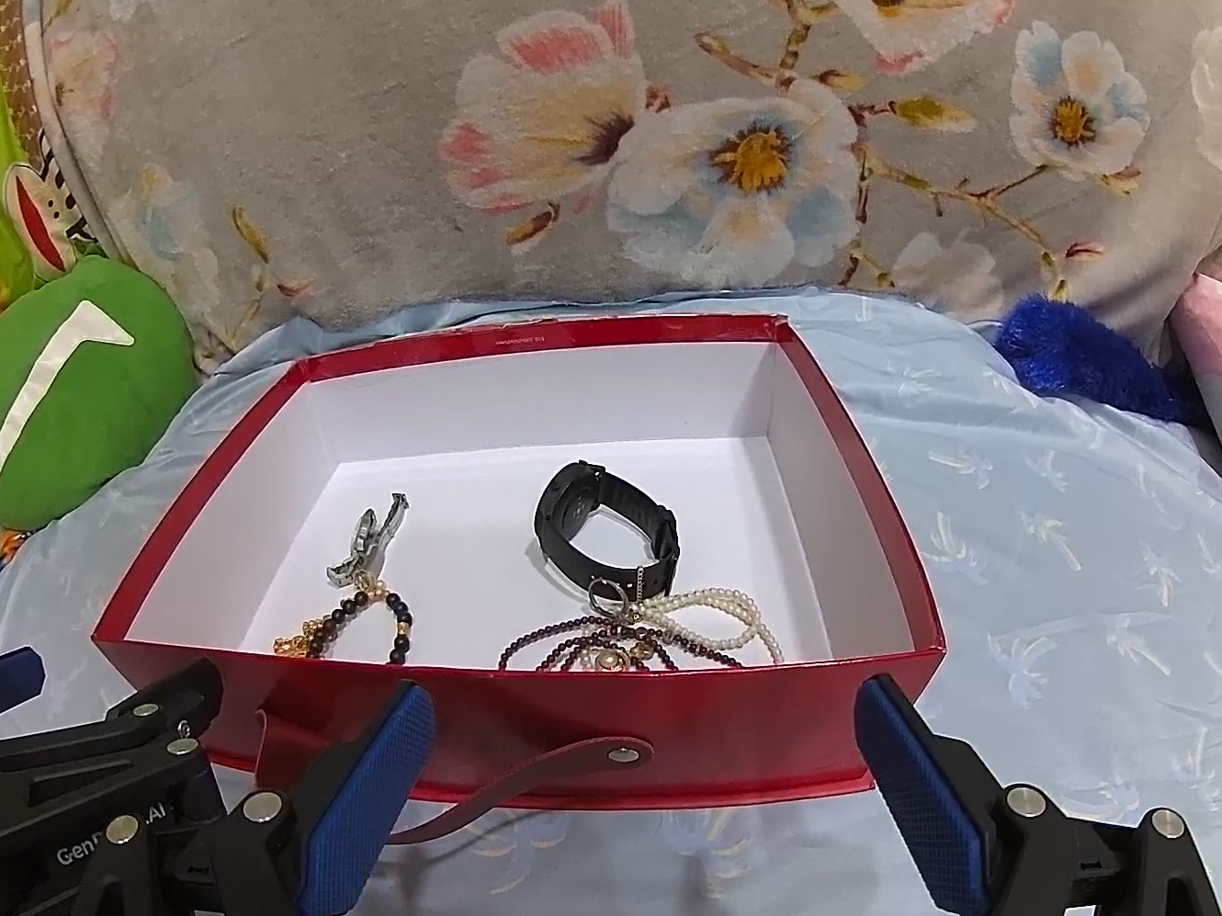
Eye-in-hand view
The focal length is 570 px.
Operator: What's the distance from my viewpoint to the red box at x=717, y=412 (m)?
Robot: 0.366 m
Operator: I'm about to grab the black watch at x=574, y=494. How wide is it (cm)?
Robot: 7.7 cm
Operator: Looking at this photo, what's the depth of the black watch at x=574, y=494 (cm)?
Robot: 29.0 cm
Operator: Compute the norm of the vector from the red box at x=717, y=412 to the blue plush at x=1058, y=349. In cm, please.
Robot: 32.4 cm
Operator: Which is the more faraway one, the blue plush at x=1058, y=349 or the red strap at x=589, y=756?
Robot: the blue plush
